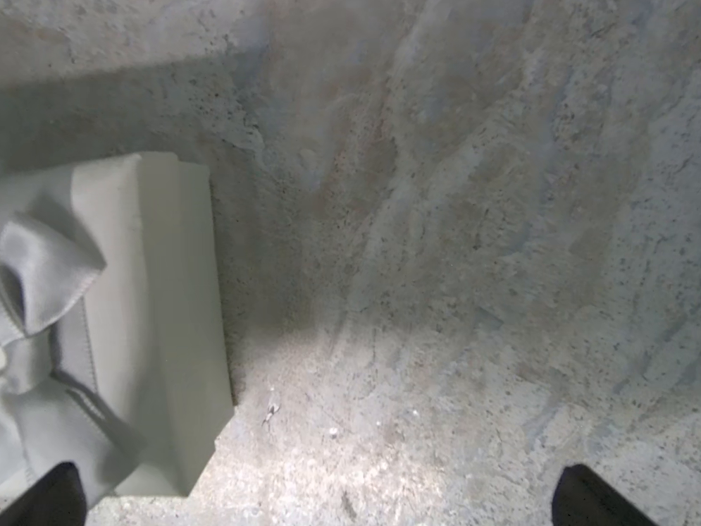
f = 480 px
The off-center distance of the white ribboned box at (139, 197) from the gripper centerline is 3.9 cm left.
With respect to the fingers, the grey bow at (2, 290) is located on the left.
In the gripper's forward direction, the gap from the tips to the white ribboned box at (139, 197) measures 3.4 cm.
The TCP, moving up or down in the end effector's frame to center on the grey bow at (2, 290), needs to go 3.2 cm up.
